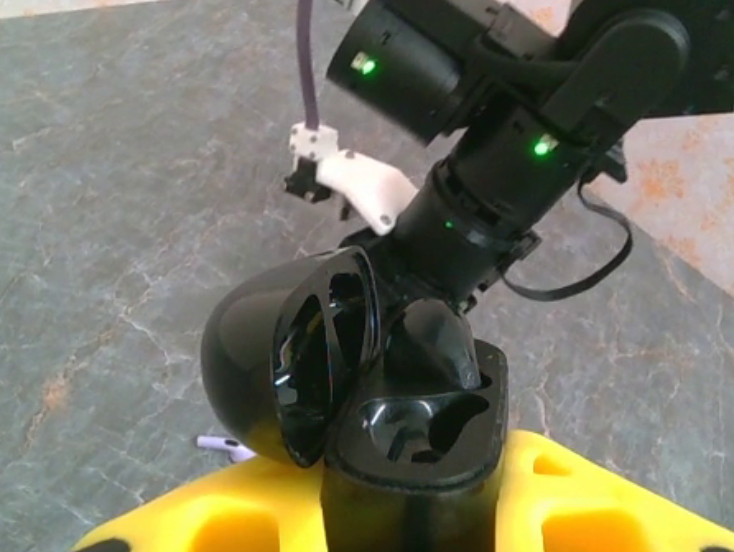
Looking at the point at (91, 386) and the point at (543, 353), what sits nearer the lens is the point at (91, 386).
Looking through the camera, the point at (530, 310) is about 53.6 centimeters away.
The distance separating the point at (543, 353) and the point at (318, 503) is roughly 46.1 centimeters.
Seen from the camera, the point at (394, 509) lies at a depth of 6.7 centimeters.
The point at (89, 22) and the point at (91, 386) are 39.1 centimeters apart.
The camera is separated from the point at (708, 112) by 24.1 centimeters.
Going straight from the point at (708, 112) to the point at (394, 509) covers 23.4 centimeters.
